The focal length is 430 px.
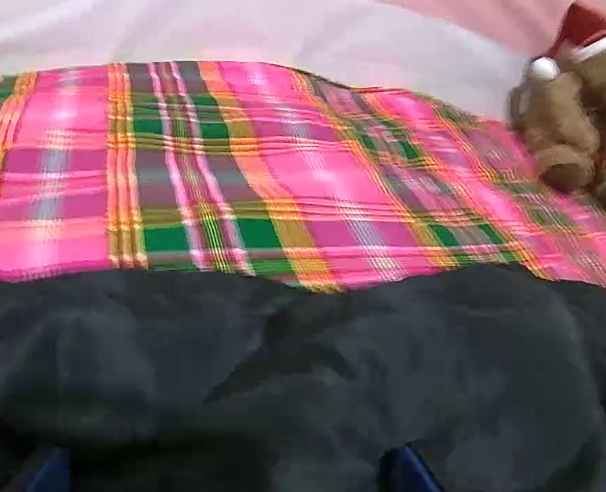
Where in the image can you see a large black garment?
(235, 363)

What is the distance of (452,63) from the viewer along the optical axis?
2.533 feet

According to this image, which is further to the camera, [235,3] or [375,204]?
[235,3]

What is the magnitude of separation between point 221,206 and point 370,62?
1.701 ft

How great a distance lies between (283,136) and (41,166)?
26.8cm

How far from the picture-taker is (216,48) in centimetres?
62.6

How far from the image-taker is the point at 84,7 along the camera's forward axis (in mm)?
503

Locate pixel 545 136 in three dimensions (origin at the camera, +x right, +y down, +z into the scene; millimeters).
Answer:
(487, -237, 733)

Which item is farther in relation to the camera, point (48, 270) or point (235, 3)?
point (235, 3)

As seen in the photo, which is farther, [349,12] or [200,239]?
[349,12]

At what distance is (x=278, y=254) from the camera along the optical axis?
333mm

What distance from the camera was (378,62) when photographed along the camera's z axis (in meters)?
0.732

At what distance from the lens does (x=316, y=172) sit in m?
0.448

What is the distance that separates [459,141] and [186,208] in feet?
1.716

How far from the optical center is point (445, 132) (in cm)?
69.3

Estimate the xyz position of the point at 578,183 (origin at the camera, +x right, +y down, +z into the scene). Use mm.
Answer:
(529, -143, 685)

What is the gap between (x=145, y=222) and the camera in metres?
0.322

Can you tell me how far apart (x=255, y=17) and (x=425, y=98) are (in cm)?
35.2
